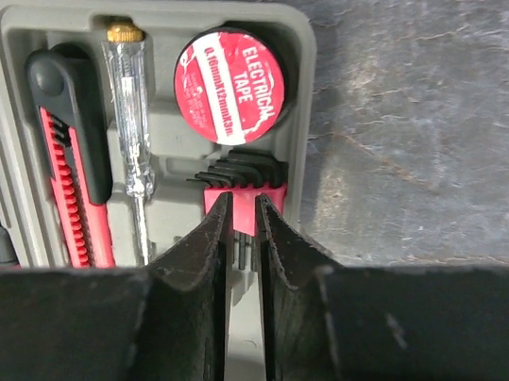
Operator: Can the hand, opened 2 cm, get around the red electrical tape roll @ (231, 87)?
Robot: Nope.
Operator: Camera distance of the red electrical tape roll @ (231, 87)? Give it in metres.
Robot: I'd estimate 0.133 m.
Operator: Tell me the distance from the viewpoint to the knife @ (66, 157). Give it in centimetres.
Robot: It's roughly 15.9 cm from the lens.
